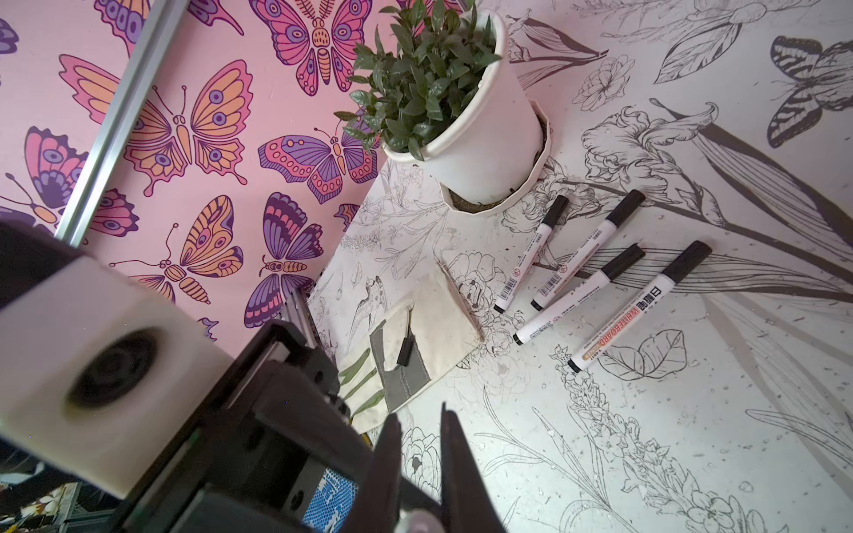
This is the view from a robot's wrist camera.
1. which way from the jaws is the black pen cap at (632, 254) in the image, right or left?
Right
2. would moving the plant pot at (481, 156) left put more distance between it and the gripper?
No
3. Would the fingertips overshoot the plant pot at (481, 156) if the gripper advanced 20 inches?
Yes
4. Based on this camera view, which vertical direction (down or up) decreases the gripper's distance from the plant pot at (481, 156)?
Up
